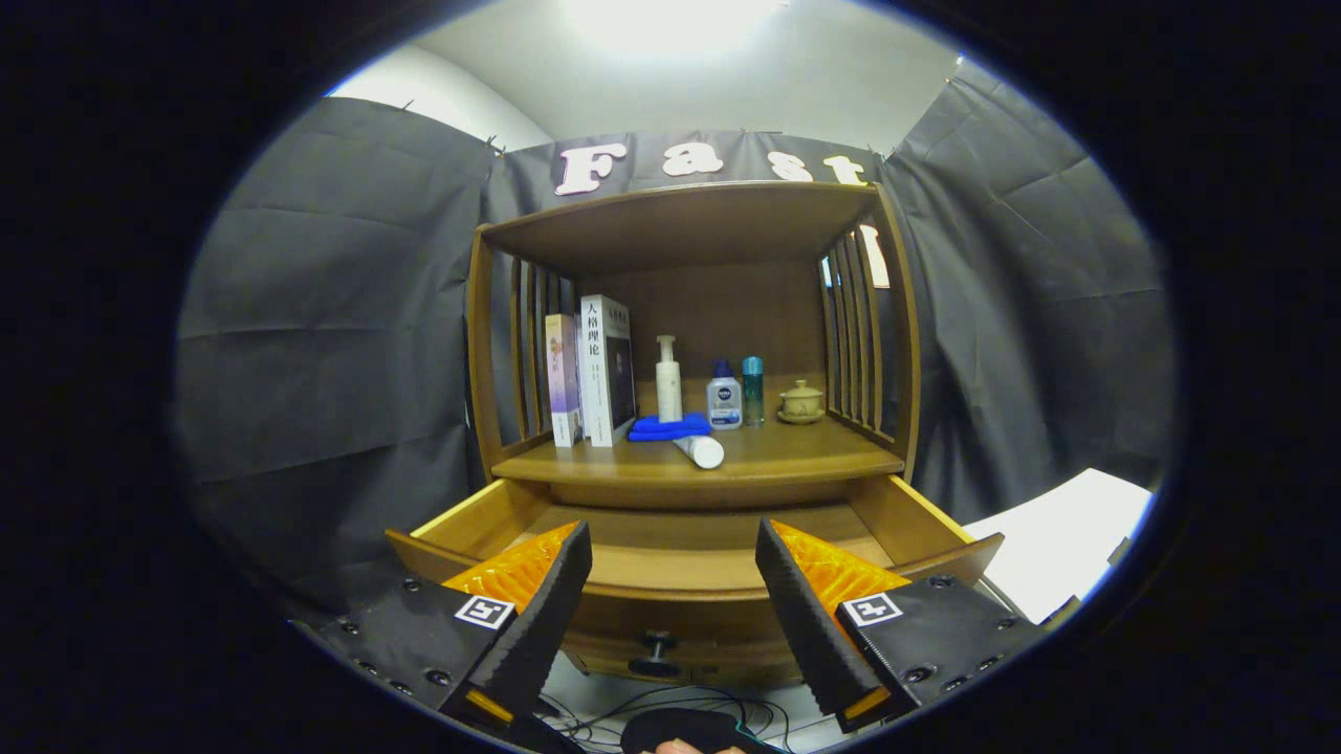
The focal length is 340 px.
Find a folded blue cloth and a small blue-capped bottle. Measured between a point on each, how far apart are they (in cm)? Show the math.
Folded blue cloth: at (671, 426), depth: about 57.8 cm
Small blue-capped bottle: at (724, 398), depth: about 60.4 cm
Gap in the image plane: about 10.8 cm
Depth gap = 60.4 - 57.8 = 2.6 cm
Distance = sqrt(gap in the image plane^2 + depth gap^2) = sqrt(10.8^2 + 2.6^2) = 11.1 cm
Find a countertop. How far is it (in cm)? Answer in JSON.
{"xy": [775, 452], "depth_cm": 45.4}
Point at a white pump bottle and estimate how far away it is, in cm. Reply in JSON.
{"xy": [668, 379], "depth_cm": 62.9}
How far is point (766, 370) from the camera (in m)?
0.698
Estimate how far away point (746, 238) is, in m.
0.538
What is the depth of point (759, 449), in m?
0.477
